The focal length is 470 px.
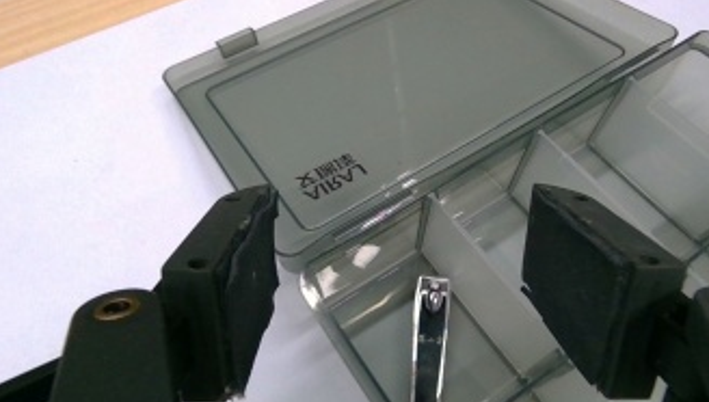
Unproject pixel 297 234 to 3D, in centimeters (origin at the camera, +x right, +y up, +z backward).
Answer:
(-2.0, -1.2, -17.0)

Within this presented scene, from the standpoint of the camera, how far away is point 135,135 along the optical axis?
0.221 metres

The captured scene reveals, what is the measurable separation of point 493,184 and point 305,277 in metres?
0.094

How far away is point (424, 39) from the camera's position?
0.798ft

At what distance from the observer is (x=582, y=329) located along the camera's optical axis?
8.3 centimetres

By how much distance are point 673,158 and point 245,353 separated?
0.573 feet

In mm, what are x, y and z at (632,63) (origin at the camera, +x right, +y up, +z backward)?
(117, 58, -194)

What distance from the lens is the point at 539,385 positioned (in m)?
0.148

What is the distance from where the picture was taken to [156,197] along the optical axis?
0.204 meters

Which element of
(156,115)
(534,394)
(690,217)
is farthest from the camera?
(156,115)

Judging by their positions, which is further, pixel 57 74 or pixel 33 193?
pixel 57 74

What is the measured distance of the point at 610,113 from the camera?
19.1 cm

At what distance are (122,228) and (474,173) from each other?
143mm

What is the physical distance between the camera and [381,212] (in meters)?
0.152

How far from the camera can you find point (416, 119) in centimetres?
21.4

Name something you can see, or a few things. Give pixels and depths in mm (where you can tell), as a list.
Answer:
- box [346, 258]
- silver nail clipper [431, 355]: 160 mm

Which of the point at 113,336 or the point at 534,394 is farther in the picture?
the point at 534,394

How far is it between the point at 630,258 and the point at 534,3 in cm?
21.9
